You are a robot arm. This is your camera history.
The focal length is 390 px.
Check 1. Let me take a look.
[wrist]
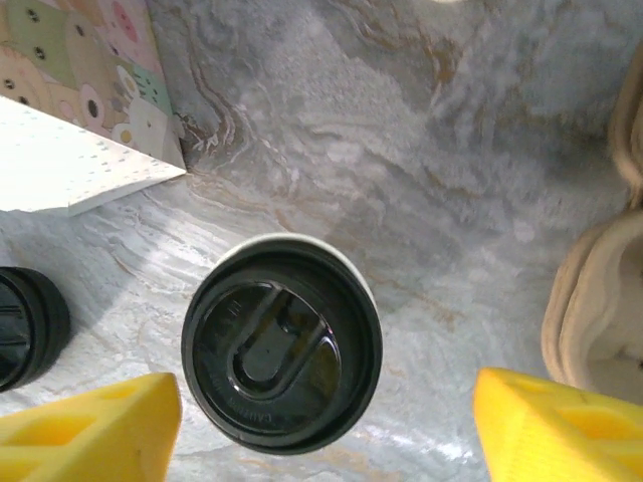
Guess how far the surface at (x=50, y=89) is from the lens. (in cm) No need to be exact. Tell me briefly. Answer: The camera is 18 cm from the surface at (x=50, y=89).
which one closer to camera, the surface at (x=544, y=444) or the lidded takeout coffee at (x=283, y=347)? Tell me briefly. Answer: It looks like the surface at (x=544, y=444) is nearer.
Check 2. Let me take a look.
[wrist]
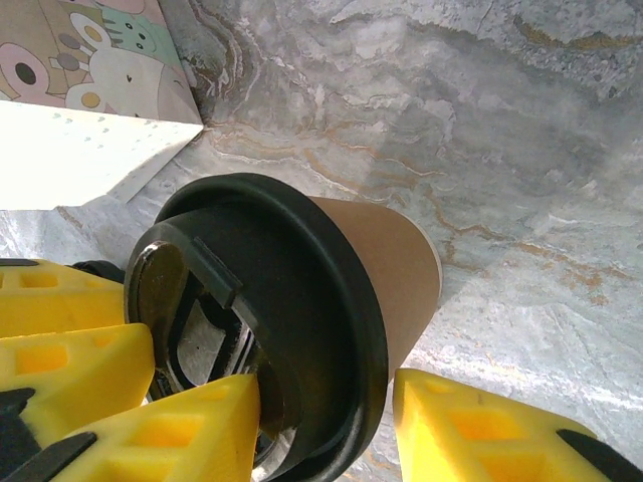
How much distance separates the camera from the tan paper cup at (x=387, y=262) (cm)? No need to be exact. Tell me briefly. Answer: The tan paper cup at (x=387, y=262) sits about 11 cm away.
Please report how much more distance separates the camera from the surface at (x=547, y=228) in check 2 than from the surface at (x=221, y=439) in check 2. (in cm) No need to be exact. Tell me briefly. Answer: Roughly 8 cm farther from the camera.
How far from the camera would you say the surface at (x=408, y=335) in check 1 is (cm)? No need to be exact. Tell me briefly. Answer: Maybe 25 cm.
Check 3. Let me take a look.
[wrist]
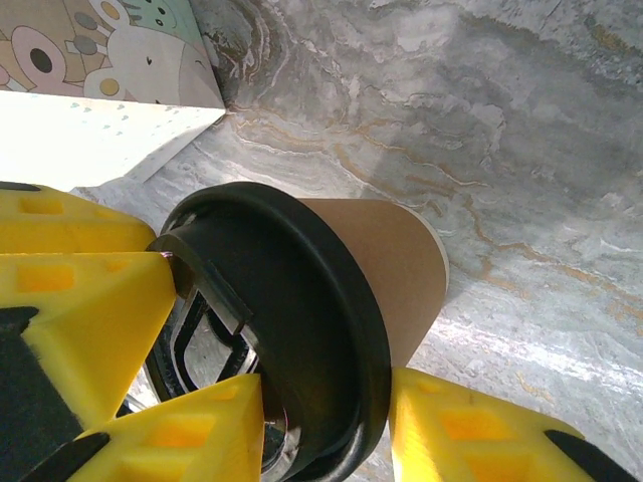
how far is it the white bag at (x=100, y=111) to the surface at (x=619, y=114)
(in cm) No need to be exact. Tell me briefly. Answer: About 20 cm.
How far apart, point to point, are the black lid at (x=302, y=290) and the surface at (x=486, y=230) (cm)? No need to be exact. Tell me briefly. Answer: My estimate is 10 cm.
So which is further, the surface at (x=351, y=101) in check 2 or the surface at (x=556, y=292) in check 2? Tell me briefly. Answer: the surface at (x=351, y=101) in check 2
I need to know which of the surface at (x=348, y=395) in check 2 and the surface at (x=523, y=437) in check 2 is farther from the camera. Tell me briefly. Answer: The surface at (x=348, y=395) in check 2 lies farther out.
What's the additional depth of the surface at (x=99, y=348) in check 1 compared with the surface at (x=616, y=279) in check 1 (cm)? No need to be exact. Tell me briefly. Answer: 12 cm, approximately.
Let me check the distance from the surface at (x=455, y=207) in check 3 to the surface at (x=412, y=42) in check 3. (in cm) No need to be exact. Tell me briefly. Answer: The distance is about 7 cm.
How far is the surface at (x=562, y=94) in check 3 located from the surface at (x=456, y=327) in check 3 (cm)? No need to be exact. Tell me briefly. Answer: Somewhere around 10 cm.
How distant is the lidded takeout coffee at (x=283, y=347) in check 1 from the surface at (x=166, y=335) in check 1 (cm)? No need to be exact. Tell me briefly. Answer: Around 17 cm, point to point.
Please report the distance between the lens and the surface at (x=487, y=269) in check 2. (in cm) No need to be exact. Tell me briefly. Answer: I'd say 16 cm.
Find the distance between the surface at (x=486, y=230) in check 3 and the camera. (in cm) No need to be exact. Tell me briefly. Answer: Around 16 cm.
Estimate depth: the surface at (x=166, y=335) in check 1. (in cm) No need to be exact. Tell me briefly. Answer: Estimated at 29 cm.
